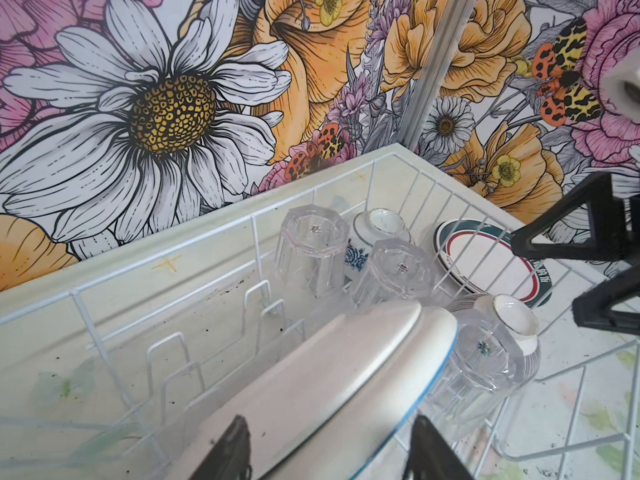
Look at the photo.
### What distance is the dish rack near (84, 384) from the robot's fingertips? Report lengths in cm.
28.0 cm

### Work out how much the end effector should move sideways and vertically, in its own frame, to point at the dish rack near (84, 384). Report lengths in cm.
left: 21.3 cm, then down: 12.1 cm

